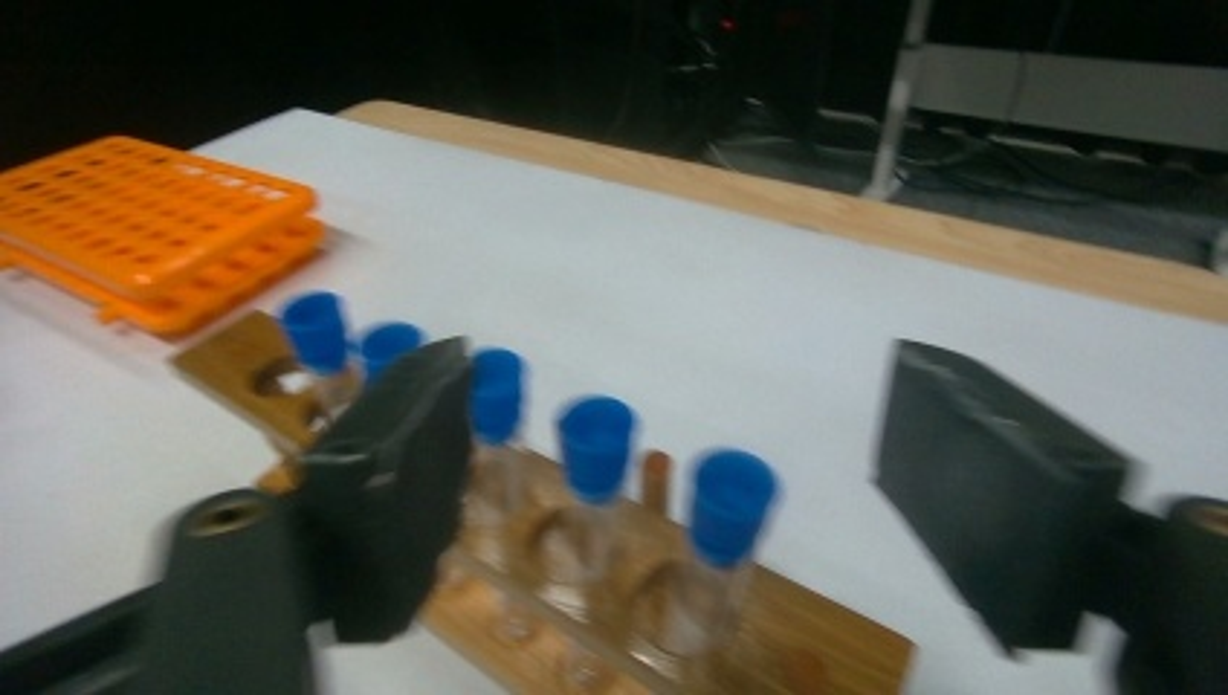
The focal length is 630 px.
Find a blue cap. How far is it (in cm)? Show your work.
Position in the image: (598, 418)
Endpoints: (598, 398), (598, 502)
Apparent size = 502 − 398 = 104 px
Physical size ≈ 2.2 cm
Depth = focal length × physical size / apparent size = 630 × 2.2 / 104 = 13.3 cm
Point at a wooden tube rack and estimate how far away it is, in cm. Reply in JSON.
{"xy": [806, 647], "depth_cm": 13.0}
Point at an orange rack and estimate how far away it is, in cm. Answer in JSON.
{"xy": [160, 230], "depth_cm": 37.3}
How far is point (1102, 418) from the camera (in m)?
0.281
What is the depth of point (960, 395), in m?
0.076
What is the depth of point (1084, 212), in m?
1.581
